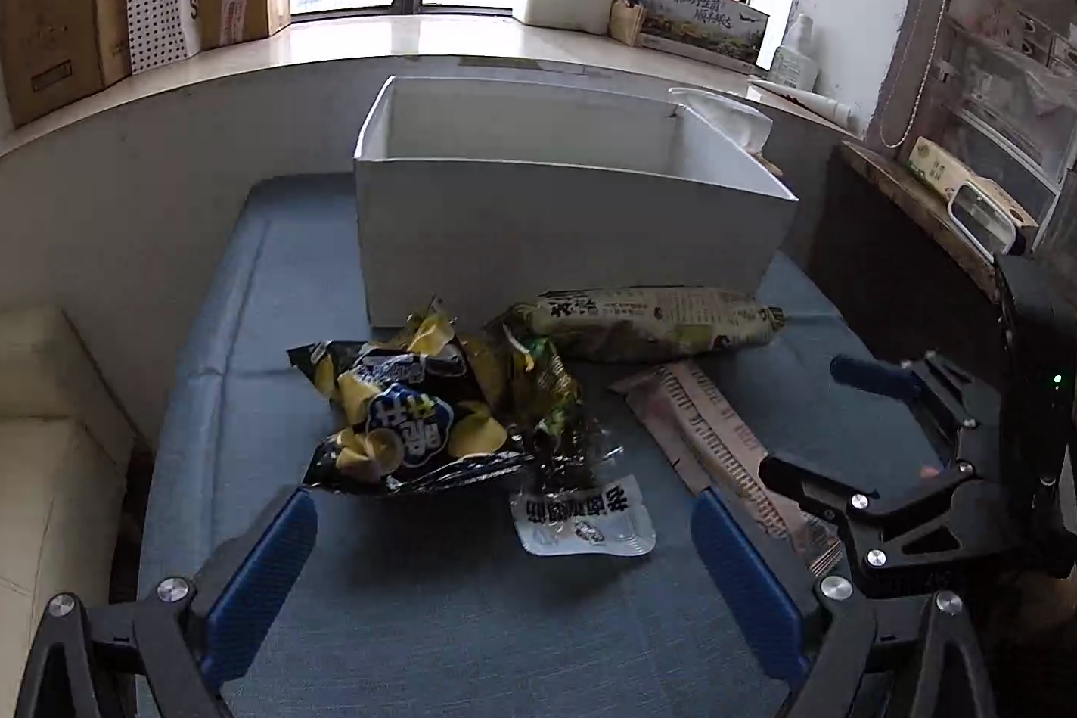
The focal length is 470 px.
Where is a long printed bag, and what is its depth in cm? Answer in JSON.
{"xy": [652, 321], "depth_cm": 25.8}
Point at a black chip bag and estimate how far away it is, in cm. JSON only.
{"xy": [402, 423], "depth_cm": 20.5}
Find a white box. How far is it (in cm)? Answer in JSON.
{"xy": [561, 226], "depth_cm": 26.1}
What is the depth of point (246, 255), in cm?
34.5
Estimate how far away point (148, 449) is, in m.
0.721
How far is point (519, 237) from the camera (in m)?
0.264
